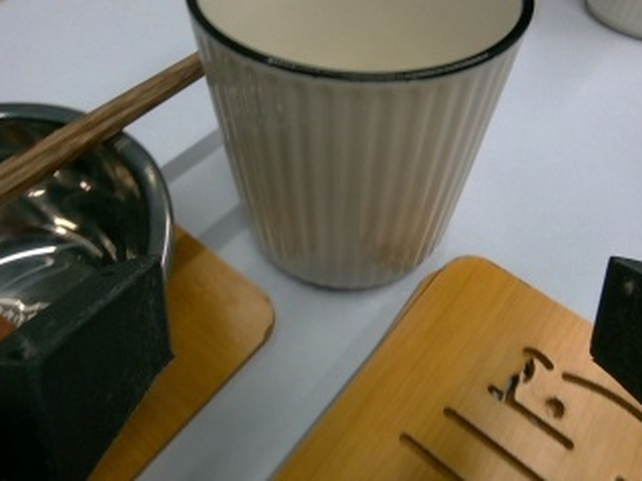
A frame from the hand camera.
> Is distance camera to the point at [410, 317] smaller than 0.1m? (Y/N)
N
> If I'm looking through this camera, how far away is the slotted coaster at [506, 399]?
0.135m
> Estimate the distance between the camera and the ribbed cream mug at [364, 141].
0.104m
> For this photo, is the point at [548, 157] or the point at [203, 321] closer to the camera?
the point at [203, 321]
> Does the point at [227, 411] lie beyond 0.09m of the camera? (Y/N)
Y
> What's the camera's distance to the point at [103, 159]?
0.148m
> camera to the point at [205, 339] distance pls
0.153m
